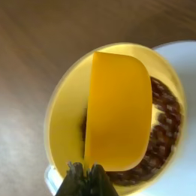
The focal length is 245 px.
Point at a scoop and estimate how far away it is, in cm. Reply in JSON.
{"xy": [115, 110], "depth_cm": 11.0}
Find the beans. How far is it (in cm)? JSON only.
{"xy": [164, 128], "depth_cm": 18.7}
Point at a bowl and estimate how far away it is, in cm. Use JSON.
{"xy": [56, 121], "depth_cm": 21.0}
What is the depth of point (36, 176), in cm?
30.7
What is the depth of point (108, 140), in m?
0.11
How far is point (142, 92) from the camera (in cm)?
11.7
